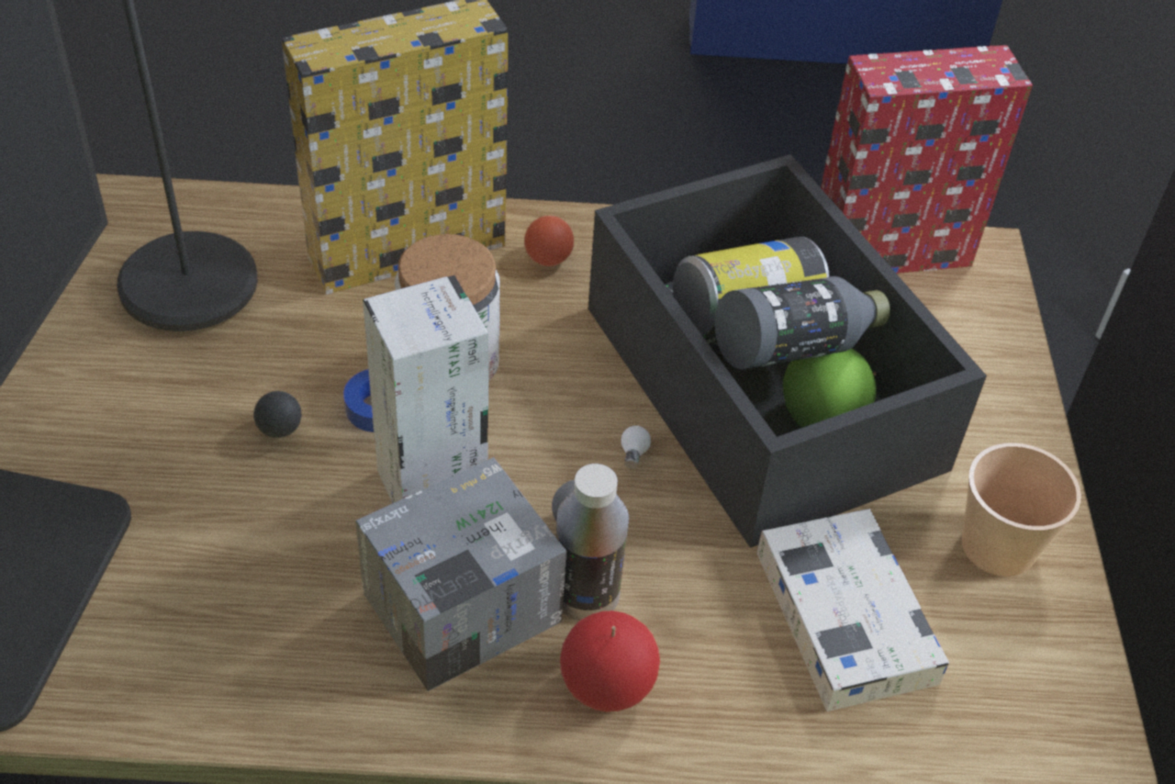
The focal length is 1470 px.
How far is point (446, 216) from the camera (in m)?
1.355
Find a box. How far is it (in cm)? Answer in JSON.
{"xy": [924, 150], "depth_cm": 130.5}
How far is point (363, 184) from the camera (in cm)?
128.6
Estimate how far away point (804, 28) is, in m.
2.922
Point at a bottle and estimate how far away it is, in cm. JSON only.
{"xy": [795, 320], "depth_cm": 115.7}
